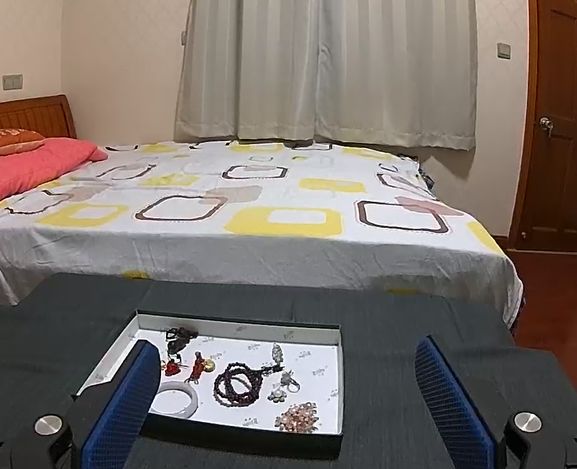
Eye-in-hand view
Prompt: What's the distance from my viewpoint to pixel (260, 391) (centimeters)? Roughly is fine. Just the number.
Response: 47

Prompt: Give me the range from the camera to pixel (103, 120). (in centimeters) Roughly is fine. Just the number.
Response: 223

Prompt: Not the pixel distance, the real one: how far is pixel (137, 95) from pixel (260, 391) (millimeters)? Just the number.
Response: 2184

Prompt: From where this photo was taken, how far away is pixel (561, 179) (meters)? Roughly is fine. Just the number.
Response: 2.02

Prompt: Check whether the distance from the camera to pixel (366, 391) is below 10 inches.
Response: No.

